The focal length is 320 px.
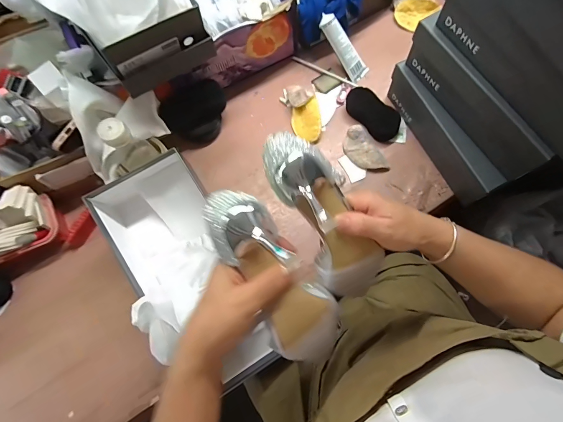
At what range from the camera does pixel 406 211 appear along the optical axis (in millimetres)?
315

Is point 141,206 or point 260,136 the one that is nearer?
point 141,206

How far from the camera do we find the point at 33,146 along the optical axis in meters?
0.632

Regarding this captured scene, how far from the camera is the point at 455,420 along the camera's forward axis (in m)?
0.234

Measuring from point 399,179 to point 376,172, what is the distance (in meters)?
0.048

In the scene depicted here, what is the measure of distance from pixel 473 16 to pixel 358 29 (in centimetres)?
40.0

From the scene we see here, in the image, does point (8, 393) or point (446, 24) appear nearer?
point (446, 24)

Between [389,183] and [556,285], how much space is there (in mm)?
346

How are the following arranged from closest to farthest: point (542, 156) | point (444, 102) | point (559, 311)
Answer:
1. point (559, 311)
2. point (542, 156)
3. point (444, 102)

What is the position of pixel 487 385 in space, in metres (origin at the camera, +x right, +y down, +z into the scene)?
(0.171, 0.144, 0.243)

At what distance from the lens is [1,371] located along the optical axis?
1.974ft

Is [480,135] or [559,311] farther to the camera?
[480,135]

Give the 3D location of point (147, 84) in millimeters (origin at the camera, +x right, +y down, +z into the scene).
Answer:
(-215, -207, 545)

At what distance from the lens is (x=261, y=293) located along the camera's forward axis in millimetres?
294

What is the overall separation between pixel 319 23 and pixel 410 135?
0.295 meters

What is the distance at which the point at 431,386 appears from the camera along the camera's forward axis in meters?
0.277

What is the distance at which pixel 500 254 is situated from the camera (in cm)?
33.1

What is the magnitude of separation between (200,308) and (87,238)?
47.2 centimetres

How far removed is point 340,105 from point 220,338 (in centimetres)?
55.0

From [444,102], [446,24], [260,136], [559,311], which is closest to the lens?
[559,311]

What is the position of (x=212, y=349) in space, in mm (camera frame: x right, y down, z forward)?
(-58, 121, 285)

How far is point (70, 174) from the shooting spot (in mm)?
615

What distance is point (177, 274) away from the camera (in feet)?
1.603
